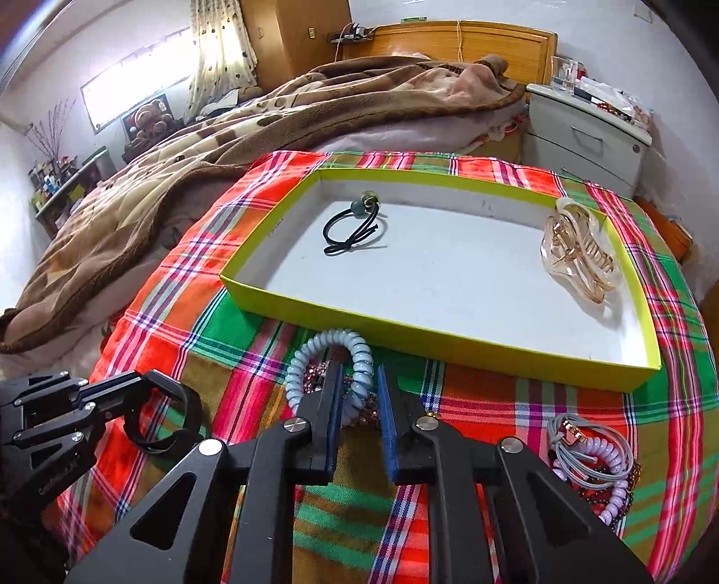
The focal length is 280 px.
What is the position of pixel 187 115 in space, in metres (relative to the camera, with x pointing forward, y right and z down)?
(1.511, -1.356, -1.485)

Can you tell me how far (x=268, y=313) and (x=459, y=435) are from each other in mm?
137

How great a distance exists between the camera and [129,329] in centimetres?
18.7

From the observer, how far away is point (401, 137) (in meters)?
0.478

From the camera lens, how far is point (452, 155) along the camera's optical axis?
11.76 inches

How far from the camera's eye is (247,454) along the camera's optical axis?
6.7 centimetres

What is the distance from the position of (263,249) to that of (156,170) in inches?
32.73

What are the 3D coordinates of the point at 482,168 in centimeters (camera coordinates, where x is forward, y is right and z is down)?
(26.5, 14.2, -15.1)

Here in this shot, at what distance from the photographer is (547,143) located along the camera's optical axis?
576 millimetres

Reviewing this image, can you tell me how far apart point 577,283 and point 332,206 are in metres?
0.216

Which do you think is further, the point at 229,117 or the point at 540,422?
the point at 229,117

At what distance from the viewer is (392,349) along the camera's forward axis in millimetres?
148

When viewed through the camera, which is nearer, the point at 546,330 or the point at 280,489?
the point at 280,489

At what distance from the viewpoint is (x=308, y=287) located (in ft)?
0.615

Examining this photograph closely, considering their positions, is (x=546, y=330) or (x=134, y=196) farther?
(x=134, y=196)

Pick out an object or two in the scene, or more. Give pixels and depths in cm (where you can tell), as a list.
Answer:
- pale blue spiral hair tie (361, 369)
- sparkly bracelet (315, 380)
- shallow yellow-green box (315, 311): 14.3 cm
- black band (171, 418)
- bead (355, 229)

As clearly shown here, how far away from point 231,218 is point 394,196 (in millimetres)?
171

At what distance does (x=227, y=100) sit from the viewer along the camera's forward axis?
63.19 inches
